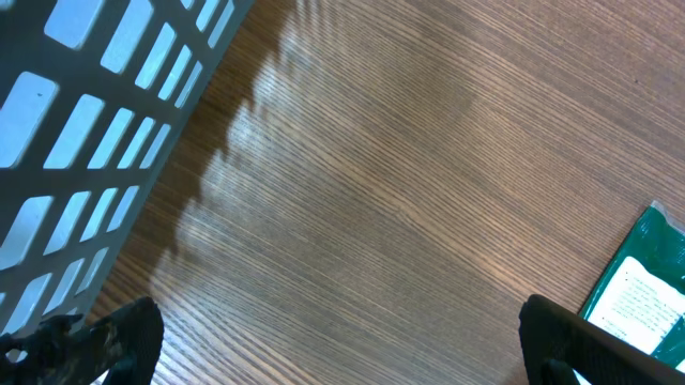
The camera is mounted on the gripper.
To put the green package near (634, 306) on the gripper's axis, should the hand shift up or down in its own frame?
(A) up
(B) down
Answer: (B) down
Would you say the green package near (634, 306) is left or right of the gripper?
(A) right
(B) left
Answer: (A) right
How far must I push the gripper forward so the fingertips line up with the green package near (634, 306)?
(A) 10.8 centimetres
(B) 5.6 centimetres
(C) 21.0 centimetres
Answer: (A) 10.8 centimetres
